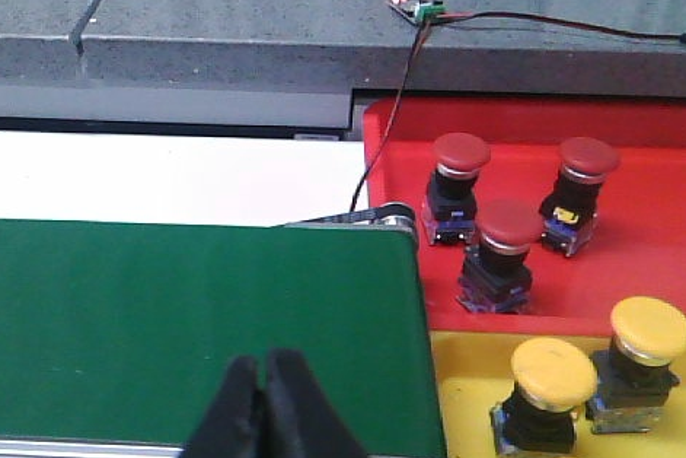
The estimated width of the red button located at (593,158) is 3.6 cm.
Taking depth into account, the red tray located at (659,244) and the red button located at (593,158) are 9.9 cm apart.
